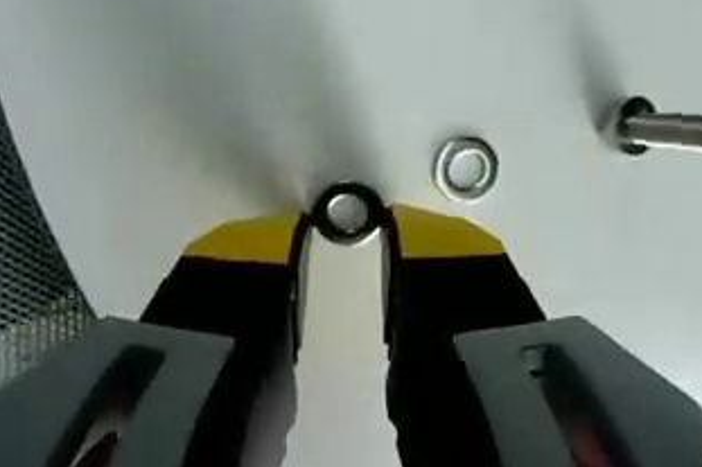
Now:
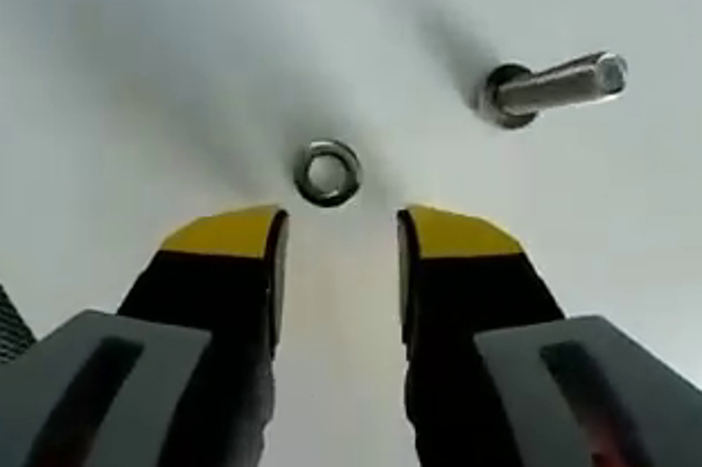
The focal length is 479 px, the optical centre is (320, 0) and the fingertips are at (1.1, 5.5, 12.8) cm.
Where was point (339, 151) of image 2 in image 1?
[483, 145]
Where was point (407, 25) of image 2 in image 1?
[556, 36]
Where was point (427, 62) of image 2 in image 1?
[566, 76]
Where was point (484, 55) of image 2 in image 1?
[613, 82]
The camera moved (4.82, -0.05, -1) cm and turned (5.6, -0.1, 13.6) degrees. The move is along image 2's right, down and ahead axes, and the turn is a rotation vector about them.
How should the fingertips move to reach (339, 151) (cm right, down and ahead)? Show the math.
Same point in image 1: (483, 145)
Lens distortion: significant, but it mostly cancels in the depth
With the camera's turn undone = (483, 145) rotated by (-5.6, 0.1, -13.6) degrees = (525, 153)
Disparity in x = 525 − 339 = 186 px
Pixels from centre = 525 − 320 = 205 px
Depth = (focal length × move right − pixels from centre × move ahead) / disparity = (479 × 4.82 − 205 × (-1)) / 186 = (2308.78 − (-205)) / 186 = 2513.78 / 186 = 13.5 cm
Right of the camera = (x − centre x) × depth / focal length = (339 − 320) × 13.5 / 479 = 0.5 cm
Down from the camera = (y − centre y) × depth / focal length = (151 − 0) × 13.5 / 479 = 4.3 cm
Offset = (right, down, depth) − fingertips = (0.5, 4.3, 13.5) − (1.1, 5.5, 12.8) = (-0.6, -1.2, 0.7) cm
Is that point where the fingertips would close? maybe
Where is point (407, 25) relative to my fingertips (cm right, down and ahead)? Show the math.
Same point in image 1: (556, 36)
Lens distortion: too large to triangulate
Depth by eye ≈ 14.0 cm
Right of the camera = (x − centre x) × depth / focal length = (407 − 320) × 14.0 / 479 = 2.5 cm
Down from the camera = (y − centre y) × depth / focal length = (25 − 0) × 14.0 / 479 = 0.7 cm
Offset = (right, down, depth) − fingertips = (2.5, 0.7, 14.0) − (1.1, 5.5, 12.8) = (1.4, -4.8, 1.2) cm
Is that point where the fingertips would close? no
